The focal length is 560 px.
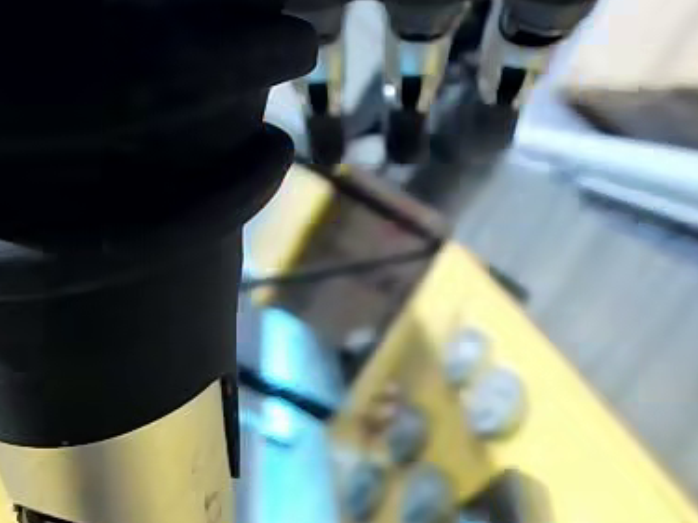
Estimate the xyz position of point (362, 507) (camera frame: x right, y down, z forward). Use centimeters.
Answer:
(1.6, 33.2, 79.5)

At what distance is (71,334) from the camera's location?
7.1cm

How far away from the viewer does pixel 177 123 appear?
0.063 metres

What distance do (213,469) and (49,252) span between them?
53 millimetres

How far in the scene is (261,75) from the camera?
6.6cm

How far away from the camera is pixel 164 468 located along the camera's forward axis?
9.0cm

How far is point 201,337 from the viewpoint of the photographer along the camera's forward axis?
3.29 inches

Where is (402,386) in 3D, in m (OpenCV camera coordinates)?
(0.081, 0.187, 0.872)

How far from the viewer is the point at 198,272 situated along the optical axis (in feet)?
0.253

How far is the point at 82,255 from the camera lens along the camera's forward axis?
0.201 feet

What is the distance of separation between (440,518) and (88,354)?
0.671 m

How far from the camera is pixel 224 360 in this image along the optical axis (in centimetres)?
9.1

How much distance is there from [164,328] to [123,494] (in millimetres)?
30

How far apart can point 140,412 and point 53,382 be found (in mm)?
13

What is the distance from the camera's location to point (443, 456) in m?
0.709

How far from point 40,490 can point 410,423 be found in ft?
2.471

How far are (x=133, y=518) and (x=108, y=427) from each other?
0.019 meters

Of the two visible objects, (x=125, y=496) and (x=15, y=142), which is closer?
(x=15, y=142)

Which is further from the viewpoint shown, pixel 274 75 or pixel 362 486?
pixel 362 486

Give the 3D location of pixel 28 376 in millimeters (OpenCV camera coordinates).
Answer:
(-42, 15, 74)

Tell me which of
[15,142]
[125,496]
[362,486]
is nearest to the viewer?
[15,142]

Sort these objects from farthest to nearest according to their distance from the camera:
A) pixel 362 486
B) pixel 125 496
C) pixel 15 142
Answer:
pixel 362 486 → pixel 125 496 → pixel 15 142
